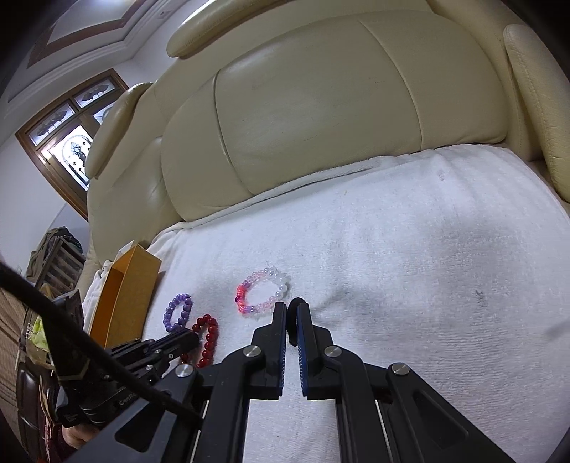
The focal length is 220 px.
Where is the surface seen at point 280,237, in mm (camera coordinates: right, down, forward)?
(-9, -15, 253)

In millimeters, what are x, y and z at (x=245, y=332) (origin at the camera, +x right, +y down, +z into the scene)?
(-40, 77, 194)

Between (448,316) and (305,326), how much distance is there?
0.105 meters

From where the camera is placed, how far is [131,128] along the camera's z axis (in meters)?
0.497

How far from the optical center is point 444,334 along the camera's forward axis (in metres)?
0.110

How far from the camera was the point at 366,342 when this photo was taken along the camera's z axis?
5.49 inches

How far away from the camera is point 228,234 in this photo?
0.318 meters

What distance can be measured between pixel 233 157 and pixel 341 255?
0.749 ft

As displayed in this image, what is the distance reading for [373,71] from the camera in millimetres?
197

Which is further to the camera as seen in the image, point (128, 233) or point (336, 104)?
point (128, 233)

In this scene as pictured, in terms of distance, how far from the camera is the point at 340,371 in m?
0.066

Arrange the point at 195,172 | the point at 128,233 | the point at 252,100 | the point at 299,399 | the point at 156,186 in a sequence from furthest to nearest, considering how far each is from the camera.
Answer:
the point at 128,233 → the point at 156,186 → the point at 195,172 → the point at 252,100 → the point at 299,399

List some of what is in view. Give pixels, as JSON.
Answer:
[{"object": "black cord", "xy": [293, 321]}]

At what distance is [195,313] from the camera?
0.796 ft

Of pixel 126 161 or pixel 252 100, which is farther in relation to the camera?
pixel 126 161

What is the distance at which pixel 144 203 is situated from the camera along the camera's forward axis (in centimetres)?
48.4

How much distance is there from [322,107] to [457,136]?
19.6 cm

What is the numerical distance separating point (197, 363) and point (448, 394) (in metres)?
0.223
